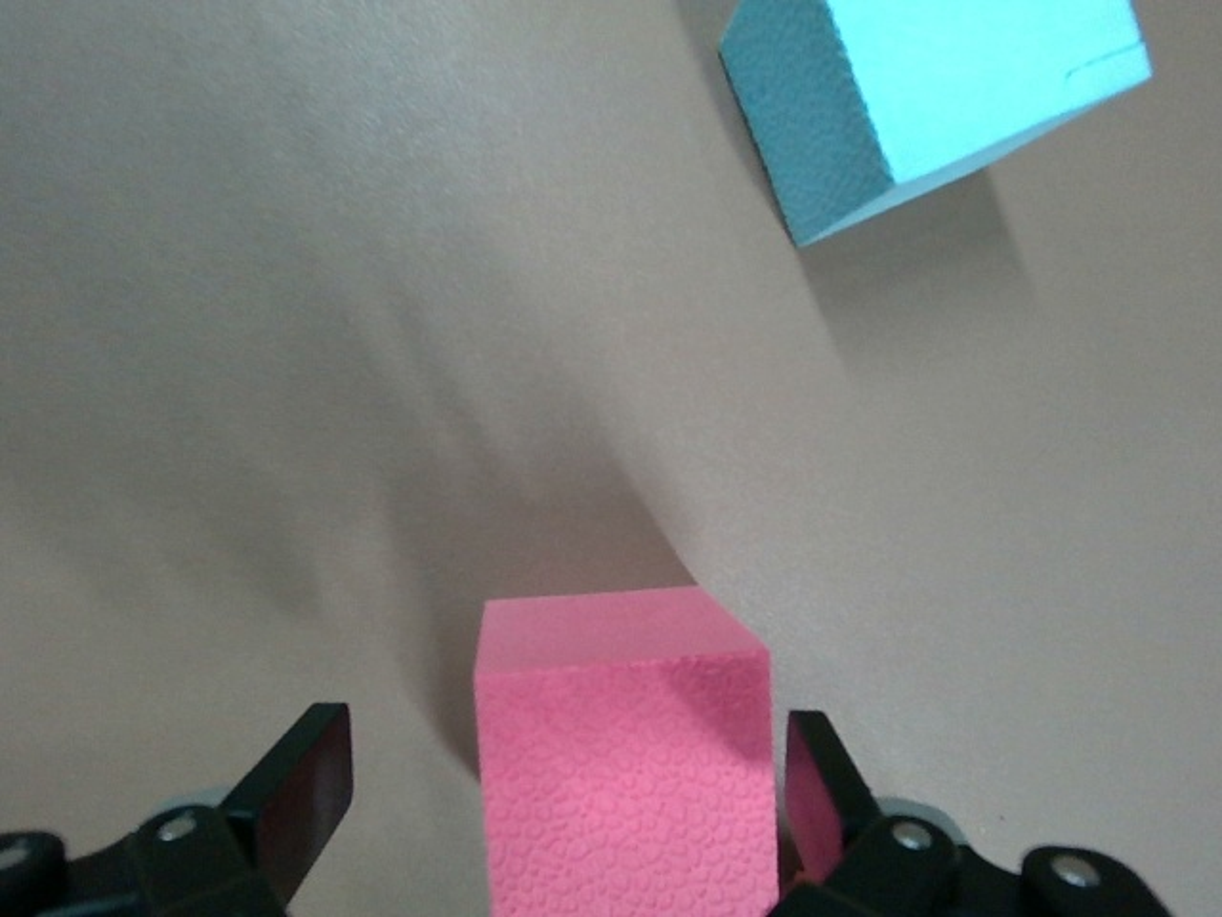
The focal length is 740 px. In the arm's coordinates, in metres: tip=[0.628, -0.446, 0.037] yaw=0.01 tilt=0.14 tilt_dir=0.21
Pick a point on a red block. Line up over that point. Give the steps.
Red block: at (629, 767)
Going straight down, the gripper lands at: (570, 746)
Gap right in the picture ≈ 0.011 m
Gap up in the picture ≈ 0.003 m
Picture right, in the arm's axes = (cos(yaw), sin(yaw)) = (cos(0.01), sin(0.01)) = (1.000, 0.010)
Picture up, in the arm's axes = (-sin(yaw), cos(yaw)) = (-0.010, 1.000)
Move = gap right × picture right + gap up × picture up = 0.011 × (1.000, 0.010) + 0.003 × (-0.010, 1.000) = (0.011, 0.003) m
New position = tip + move = (0.628, -0.446) + (0.011, 0.003) = (0.639, -0.443) m
Length of the move = √(0.011² + 0.003²) = 0.011 m
Lined up already (within 0.02 m)? 0.011 < 0.02, so yes
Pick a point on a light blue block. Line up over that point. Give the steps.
Light blue block: at (936, 98)
Going straight down, the gripper lands at: (570, 746)
Gap right in the picture ≈ 0.075 m
Gap up in the picture ≈ 0.135 m
Picture right, in the arm's axes = (cos(yaw), sin(yaw)) = (cos(0.01), sin(0.01)) = (1.000, 0.010)
Picture up, in the arm's axes = (-sin(yaw), cos(yaw)) = (-0.010, 1.000)
Move = gap right × picture right + gap up × picture up = 0.075 × (1.000, 0.010) + 0.135 × (-0.010, 1.000) = (0.074, 0.136) m
New position = tip + move = (0.628, -0.446) + (0.074, 0.136) = (0.702, -0.310) m
Length of the move = √(0.074² + 0.136²) = 0.155 m
Lined up already (within 0.02 m)? 0.155 ≥ 0.02, so no
